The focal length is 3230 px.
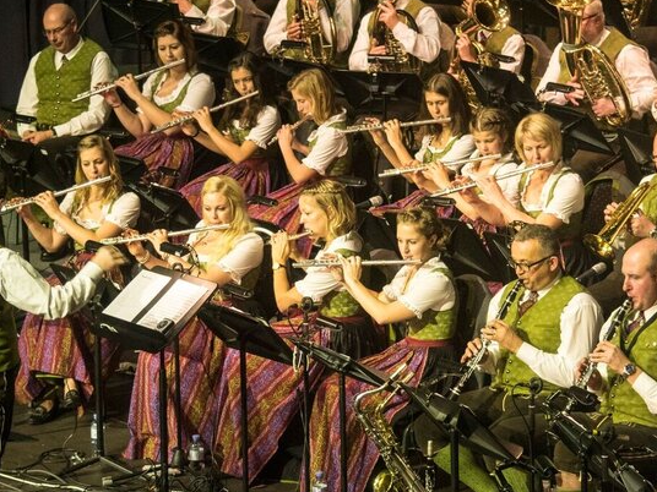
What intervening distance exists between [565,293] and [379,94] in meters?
3.63

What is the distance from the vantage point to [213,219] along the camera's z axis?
1473 centimetres

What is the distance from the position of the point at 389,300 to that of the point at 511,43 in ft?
10.6

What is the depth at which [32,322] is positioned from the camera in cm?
1561

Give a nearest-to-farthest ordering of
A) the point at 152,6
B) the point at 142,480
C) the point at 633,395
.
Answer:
1. the point at 633,395
2. the point at 142,480
3. the point at 152,6

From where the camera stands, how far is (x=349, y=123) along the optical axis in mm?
16505

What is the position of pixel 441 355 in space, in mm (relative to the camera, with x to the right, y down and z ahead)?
(468, 453, 13343)

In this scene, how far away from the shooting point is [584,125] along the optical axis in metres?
14.2

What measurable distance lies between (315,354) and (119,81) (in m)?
6.45

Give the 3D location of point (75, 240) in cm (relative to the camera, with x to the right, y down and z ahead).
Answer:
(-125, -3, 1604)

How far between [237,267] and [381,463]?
140cm

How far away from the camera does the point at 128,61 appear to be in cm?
2407

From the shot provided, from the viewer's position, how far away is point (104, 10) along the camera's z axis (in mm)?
18532

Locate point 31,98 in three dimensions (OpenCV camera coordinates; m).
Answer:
(-1.73, -0.86, 18.82)

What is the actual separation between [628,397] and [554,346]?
56 cm

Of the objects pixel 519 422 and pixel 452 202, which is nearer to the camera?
pixel 519 422

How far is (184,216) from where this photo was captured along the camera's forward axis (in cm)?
1522

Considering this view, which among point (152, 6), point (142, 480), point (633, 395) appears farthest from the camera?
point (152, 6)

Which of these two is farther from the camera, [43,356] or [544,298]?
[43,356]

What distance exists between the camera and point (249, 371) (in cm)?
1414

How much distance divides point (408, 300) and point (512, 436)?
1154 mm

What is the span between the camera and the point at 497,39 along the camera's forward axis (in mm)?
16623

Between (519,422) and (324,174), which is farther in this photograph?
(324,174)
